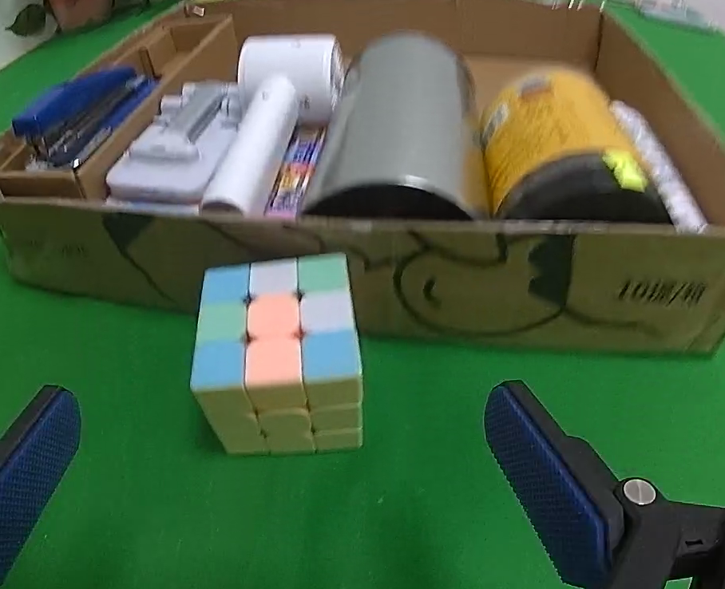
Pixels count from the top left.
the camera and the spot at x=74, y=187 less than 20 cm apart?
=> Nope
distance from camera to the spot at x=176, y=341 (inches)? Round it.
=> 10 in
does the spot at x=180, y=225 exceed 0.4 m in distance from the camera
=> Nope
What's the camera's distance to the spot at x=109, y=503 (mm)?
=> 184 mm
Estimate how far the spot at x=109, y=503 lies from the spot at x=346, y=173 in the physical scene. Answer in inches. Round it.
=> 7 in
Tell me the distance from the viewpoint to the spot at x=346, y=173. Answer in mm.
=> 207 mm
